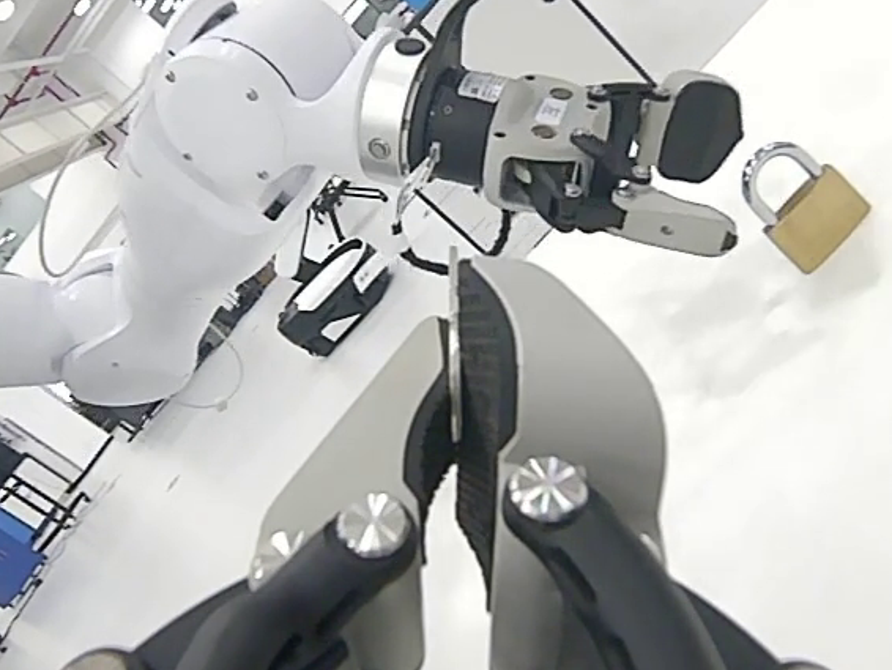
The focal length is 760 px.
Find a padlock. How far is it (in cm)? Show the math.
Location: (826, 207)
Opposite edges: (766, 230), (830, 167)
Span in pixels = sqrt((830 - 766)^2 + (230 - 167)^2) = 90 px
True span ≈ 4.1 cm
Distance from the camera = focal length * true span / span in pixels = 760 * 4.1 / 90 = 34.6 cm
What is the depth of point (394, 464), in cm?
9.2
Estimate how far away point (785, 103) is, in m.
0.51
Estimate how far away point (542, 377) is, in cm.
9.4
